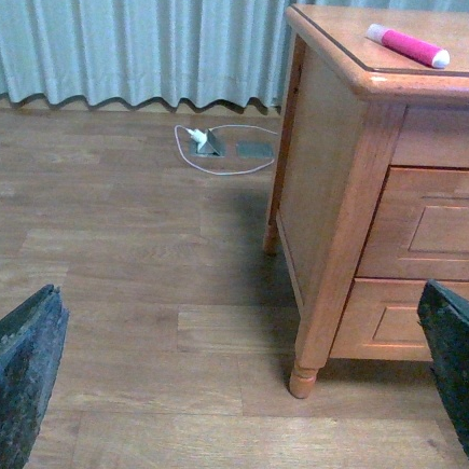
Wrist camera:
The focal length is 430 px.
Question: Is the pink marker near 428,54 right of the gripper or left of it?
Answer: right

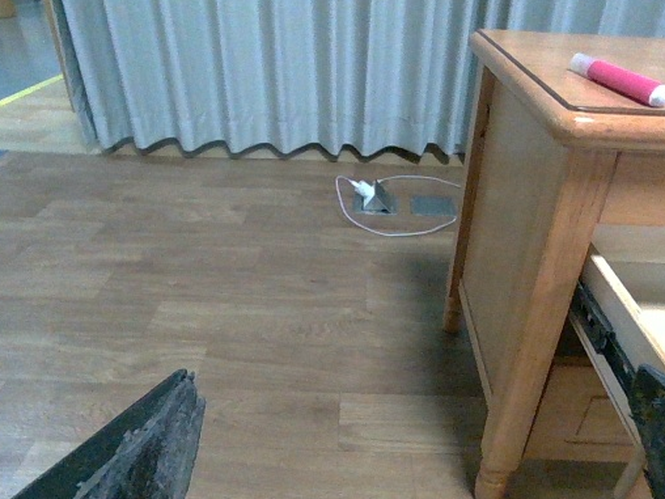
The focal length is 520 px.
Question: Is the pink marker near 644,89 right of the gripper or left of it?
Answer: right

